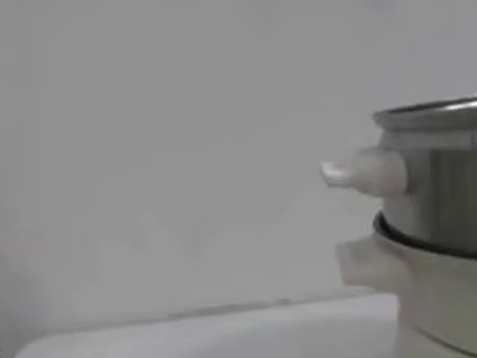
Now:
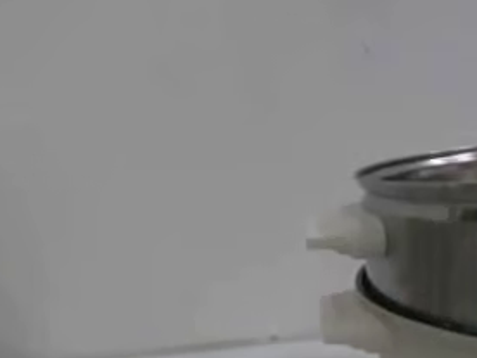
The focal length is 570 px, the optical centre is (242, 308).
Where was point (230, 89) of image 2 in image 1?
[235, 46]
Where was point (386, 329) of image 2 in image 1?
[406, 265]
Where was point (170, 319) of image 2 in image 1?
[178, 283]
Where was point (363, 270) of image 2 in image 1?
[381, 215]
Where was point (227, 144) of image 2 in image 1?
[232, 103]
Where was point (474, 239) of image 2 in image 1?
out of view
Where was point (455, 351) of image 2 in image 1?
out of view
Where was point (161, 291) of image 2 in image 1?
[169, 255]
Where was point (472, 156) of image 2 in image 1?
out of view
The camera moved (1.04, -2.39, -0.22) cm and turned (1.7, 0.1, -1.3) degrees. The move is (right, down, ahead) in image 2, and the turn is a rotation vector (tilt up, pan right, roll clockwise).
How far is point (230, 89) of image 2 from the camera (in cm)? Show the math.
Match in image 1: (235, 46)
Lens distortion: small
Corrected for the turn = (235, 46) rotated by (-1.7, -0.1, 1.3) degrees = (240, 66)
Shift in y = 66 - 89 = -23 px
Pixels from centre = 66 - 308 = -242 px
Depth = (focal length × move down - pixels from centre × move ahead) / shift = (570 × (-2.39) - (-242) × (-0.22)) / (-23) = (-1362.3 - 53.24) / (-23) = -1415.54 / (-23) = 61.5 cm
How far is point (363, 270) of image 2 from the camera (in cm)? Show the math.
Match in image 1: (381, 215)
Lens distortion: small
Corrected for the turn = (381, 215) rotated by (-1.7, -0.1, 1.3) degrees = (381, 235)
Shift in y = 235 - 270 = -35 px
Pixels from centre = 235 - 308 = -73 px
Depth = (focal length × move down - pixels from centre × move ahead) / shift = (570 × (-2.39) - (-73) × (-0.22)) / (-35) = (-1362.3 - 16.06) / (-35) = -1378.36 / (-35) = 39.4 cm
